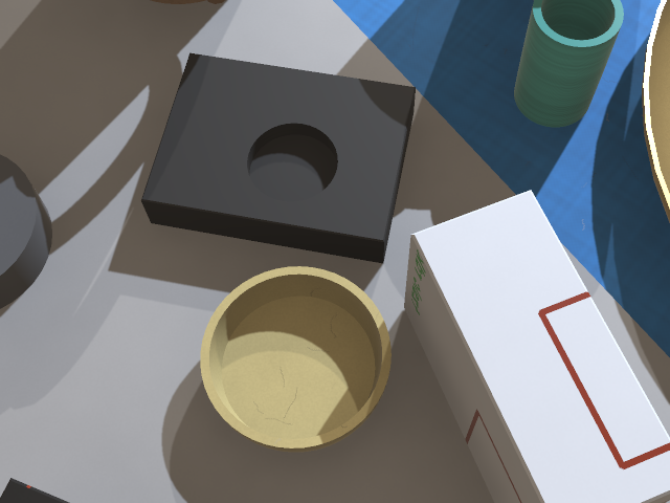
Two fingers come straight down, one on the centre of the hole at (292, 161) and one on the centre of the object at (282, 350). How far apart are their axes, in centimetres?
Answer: 7
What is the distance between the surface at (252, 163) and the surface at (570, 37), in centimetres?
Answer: 13
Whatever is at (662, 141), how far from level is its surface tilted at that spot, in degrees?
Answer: 36
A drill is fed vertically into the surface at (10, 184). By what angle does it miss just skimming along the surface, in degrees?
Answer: 90
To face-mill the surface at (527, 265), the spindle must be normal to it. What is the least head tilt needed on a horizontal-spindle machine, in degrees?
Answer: 90
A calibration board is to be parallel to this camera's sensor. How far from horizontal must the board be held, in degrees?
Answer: 26
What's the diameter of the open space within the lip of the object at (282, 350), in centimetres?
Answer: 6
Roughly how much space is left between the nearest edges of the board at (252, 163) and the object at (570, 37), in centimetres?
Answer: 4
